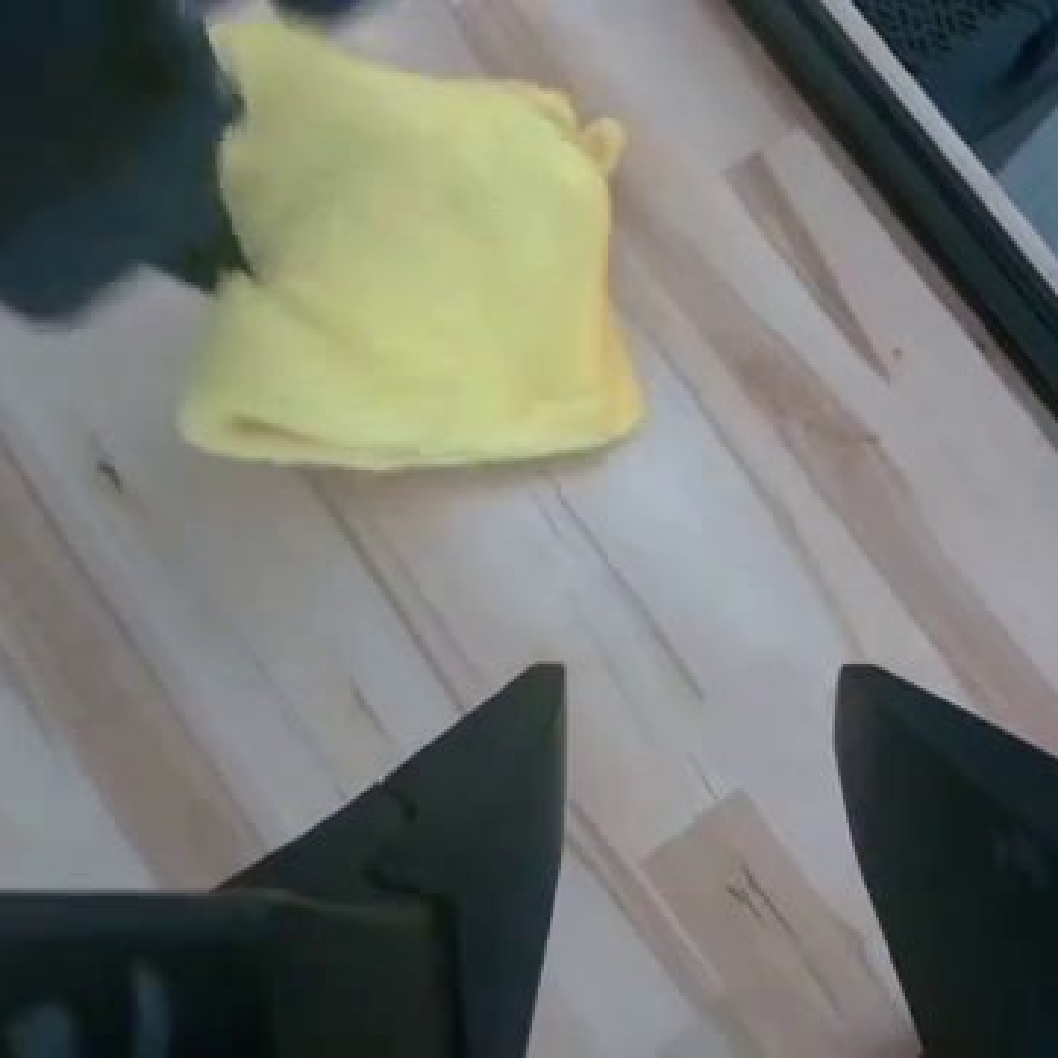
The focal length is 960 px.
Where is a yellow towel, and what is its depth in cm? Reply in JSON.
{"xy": [415, 339], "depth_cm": 32.4}
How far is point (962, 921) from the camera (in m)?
0.075
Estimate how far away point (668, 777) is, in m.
0.329
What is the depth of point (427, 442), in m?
0.328
